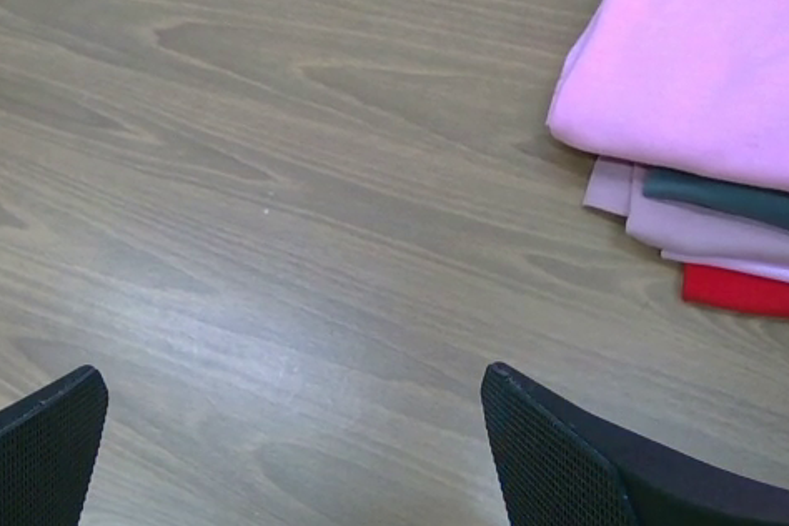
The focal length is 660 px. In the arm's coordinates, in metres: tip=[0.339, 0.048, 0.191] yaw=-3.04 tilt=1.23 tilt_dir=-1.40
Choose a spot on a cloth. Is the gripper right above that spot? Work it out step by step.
Cloth: pixel (704, 69)
Spot straight below the gripper: (377, 459)
Offset right in the picture ≈ 0.152 m
Offset up in the picture ≈ 0.147 m
Picture right, in the arm's axes = (cos(yaw), sin(yaw)) = (cos(-3.04), sin(-3.04)) = (-0.995, -0.101)
Picture up, in the arm's axes = (-sin(yaw), cos(yaw)) = (0.101, -0.995)
Move = offset right × picture right + offset up × picture up = 0.152 × (-0.995, -0.101) + 0.147 × (0.101, -0.995) = (-0.136, -0.162) m
Goal = tip + move = (0.339, 0.048) + (-0.136, -0.162) = (0.203, -0.114) m
Length of the move = √((-0.136)² + (-0.162)²) = 0.212 m
Lined up (within 0.02 m)? 0.212 ≥ 0.02, so no
